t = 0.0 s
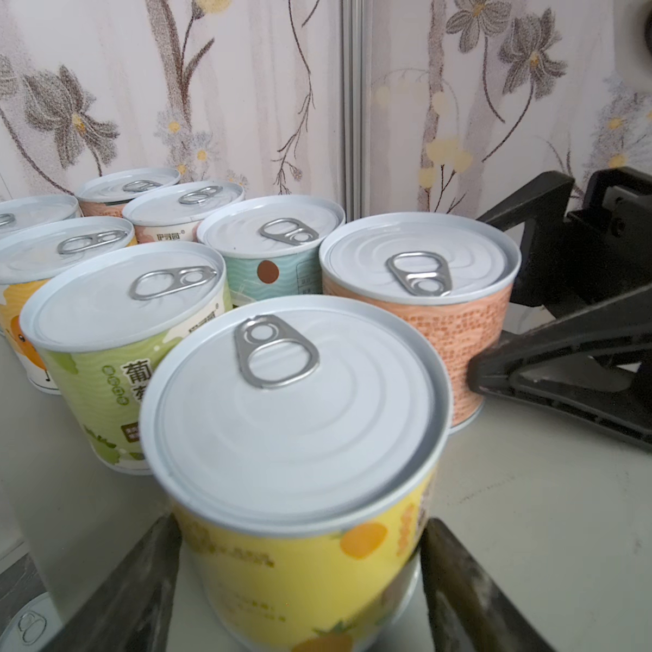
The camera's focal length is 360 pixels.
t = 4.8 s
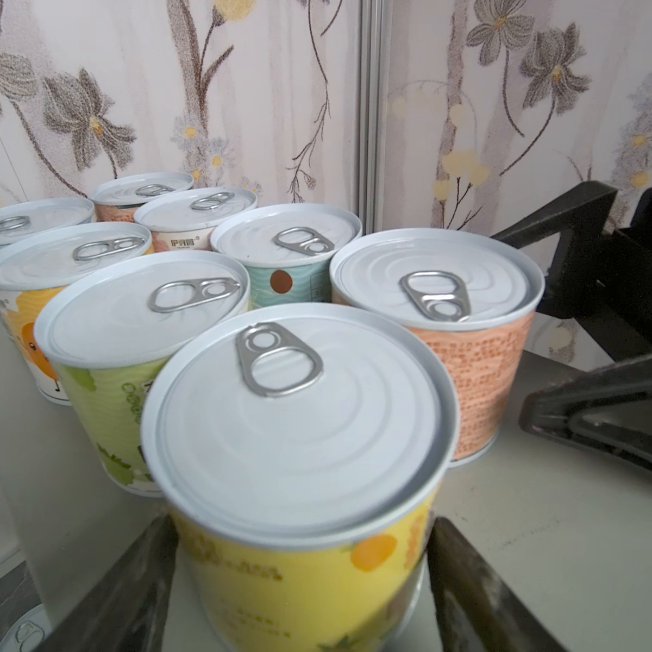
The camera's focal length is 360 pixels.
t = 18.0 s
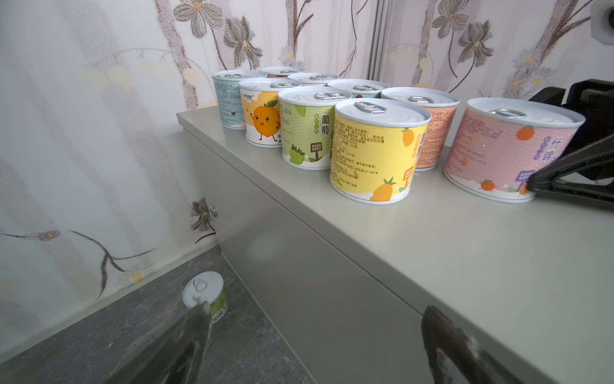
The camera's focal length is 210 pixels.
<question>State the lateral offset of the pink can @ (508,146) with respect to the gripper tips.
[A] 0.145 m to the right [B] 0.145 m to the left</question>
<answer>[A] 0.145 m to the right</answer>
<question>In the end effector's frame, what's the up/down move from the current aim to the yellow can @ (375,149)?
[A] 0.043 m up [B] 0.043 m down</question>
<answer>[A] 0.043 m up</answer>
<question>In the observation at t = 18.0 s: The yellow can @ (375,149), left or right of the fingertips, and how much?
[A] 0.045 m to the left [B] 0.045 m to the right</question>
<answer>[B] 0.045 m to the right</answer>
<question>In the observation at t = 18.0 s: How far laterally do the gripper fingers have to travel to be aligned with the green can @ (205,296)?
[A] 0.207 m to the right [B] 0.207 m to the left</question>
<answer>[B] 0.207 m to the left</answer>
